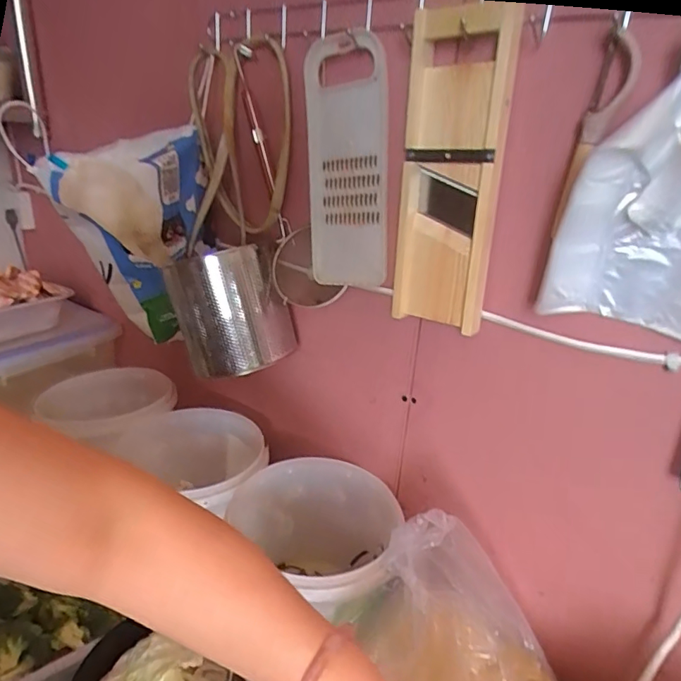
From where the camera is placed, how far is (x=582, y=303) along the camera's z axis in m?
0.442

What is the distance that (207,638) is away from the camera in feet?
1.077

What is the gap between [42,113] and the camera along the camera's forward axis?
41.00 inches

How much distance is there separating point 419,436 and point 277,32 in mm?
539

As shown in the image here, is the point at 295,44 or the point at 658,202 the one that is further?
the point at 295,44

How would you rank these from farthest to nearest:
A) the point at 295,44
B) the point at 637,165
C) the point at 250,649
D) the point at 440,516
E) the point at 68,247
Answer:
the point at 68,247, the point at 295,44, the point at 440,516, the point at 637,165, the point at 250,649

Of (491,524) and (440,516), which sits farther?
(491,524)

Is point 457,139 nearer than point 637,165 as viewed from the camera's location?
No

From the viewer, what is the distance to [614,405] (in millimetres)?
456

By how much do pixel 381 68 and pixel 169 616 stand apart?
1.775ft

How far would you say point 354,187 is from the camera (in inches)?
22.61

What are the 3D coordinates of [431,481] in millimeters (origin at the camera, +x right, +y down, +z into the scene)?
(115, 179, 626)

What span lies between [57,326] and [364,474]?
77.2 cm

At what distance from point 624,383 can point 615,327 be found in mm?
52

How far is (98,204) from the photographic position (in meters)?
0.675

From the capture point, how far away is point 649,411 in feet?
1.439

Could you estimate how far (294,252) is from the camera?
665mm

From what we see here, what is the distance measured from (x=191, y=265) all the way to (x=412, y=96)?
1.106ft

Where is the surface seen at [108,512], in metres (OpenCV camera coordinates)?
(-0.149, 0.111, 0.317)

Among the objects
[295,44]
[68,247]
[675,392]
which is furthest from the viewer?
[68,247]

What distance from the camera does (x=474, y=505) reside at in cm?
58.5

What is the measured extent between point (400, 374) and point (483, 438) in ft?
0.422

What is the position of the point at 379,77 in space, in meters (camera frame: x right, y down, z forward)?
(0.042, -0.284, 0.534)
